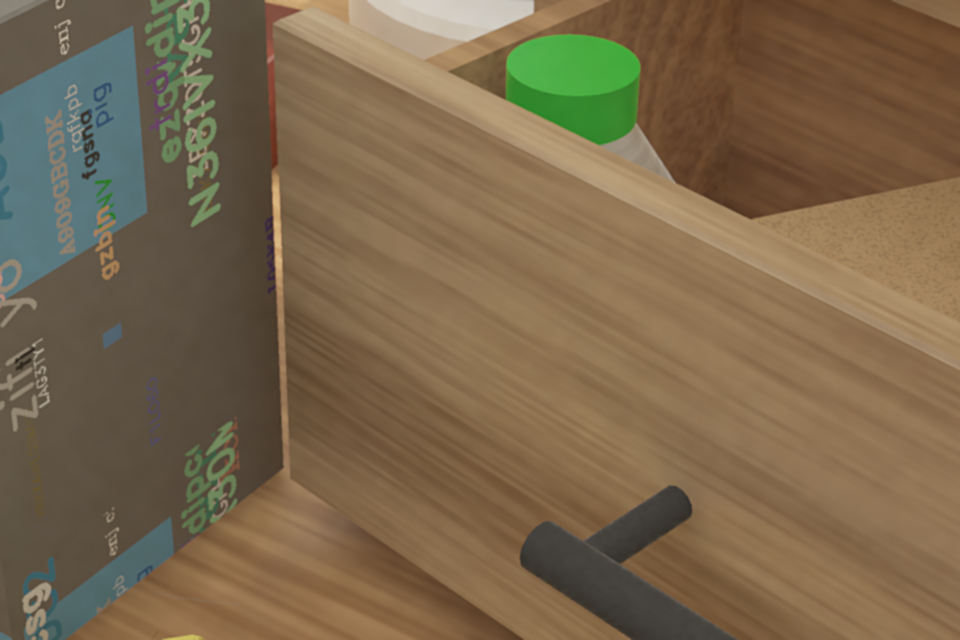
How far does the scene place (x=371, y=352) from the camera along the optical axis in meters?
0.499

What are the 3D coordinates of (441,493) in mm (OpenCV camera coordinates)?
(-9, 40, 500)

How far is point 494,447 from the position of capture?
47.8 cm

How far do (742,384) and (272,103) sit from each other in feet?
1.030

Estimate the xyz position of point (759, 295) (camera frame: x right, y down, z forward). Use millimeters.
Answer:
(51, -4, 400)

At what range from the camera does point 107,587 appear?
525 millimetres

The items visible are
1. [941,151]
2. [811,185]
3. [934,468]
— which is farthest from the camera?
[811,185]

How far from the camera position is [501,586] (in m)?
0.497

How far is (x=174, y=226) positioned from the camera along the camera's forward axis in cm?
49.9

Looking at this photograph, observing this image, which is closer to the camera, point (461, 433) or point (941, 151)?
point (461, 433)

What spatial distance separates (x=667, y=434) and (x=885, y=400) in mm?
59

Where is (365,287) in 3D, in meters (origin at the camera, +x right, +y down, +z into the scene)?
(-0.026, -0.007, 0.490)

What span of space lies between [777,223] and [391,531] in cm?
11.7

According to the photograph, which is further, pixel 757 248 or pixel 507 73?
pixel 507 73

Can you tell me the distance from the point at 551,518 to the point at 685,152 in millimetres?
157

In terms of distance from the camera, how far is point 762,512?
0.422 metres

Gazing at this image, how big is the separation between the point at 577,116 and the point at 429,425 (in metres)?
0.077

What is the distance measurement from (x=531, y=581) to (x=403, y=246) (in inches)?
3.19

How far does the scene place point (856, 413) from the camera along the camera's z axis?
39.3 cm

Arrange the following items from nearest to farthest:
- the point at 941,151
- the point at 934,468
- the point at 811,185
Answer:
the point at 934,468
the point at 941,151
the point at 811,185

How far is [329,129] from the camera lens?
0.477 m

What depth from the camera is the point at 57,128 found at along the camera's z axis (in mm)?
454
